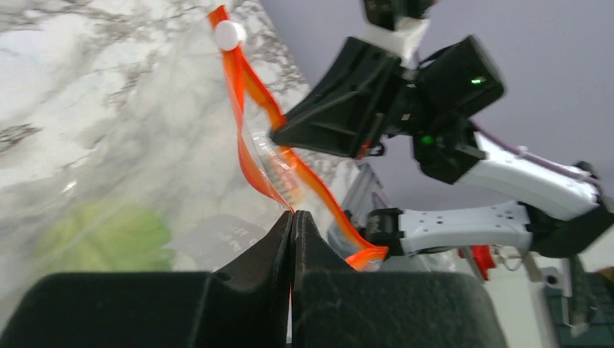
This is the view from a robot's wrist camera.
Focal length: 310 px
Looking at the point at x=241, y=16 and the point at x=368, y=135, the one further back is the point at x=241, y=16.
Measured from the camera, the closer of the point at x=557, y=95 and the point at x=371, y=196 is the point at x=557, y=95.
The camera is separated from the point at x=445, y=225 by 52.1 centimeters.
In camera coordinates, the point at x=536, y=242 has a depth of 46.4 centimeters.
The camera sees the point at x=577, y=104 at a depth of 61.5 centimeters.
